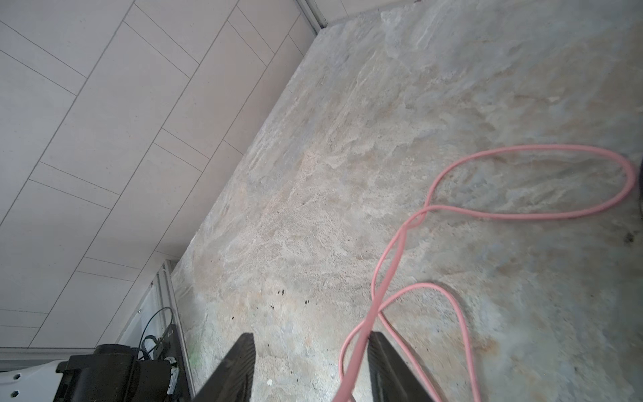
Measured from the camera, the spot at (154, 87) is 48.8 centimeters away.
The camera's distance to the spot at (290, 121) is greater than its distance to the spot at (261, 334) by 17.2 centimeters.
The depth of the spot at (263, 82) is 60.3 centimeters.
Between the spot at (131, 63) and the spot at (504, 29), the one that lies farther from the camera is the spot at (131, 63).
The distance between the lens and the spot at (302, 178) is 39.6 centimeters.
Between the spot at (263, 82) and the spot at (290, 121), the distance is 19.5 centimeters.
